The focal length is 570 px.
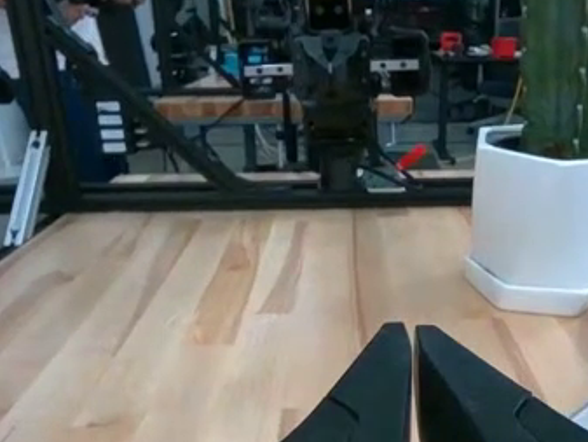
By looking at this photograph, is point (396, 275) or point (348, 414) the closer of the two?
point (348, 414)

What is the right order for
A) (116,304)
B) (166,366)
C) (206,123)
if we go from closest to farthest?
(166,366) < (116,304) < (206,123)

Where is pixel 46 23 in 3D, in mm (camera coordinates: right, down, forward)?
(-278, -224, 700)

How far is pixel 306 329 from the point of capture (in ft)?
1.51

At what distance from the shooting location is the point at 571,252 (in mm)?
421

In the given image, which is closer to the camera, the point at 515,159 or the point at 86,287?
the point at 515,159

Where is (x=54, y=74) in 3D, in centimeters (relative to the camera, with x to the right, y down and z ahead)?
(-27.8, -17.2, 72.2)

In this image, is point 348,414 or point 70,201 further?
point 70,201

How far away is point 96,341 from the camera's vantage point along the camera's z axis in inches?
18.26

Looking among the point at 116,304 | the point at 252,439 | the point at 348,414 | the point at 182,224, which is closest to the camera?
the point at 348,414

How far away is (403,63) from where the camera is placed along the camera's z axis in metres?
0.57

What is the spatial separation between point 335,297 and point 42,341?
0.783 feet

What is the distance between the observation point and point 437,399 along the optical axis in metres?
0.08

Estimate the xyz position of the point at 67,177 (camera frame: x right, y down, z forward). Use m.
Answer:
(-0.283, -0.054, 0.767)

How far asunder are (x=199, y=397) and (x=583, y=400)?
254 mm

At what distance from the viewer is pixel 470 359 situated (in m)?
0.08

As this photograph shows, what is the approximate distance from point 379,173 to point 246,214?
182 millimetres

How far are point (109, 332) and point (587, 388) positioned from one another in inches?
14.39

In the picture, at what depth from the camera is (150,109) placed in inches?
28.44

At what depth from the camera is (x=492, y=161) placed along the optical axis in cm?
42.3

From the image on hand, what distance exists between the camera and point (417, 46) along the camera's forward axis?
0.57m

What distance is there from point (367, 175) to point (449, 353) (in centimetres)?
69.3
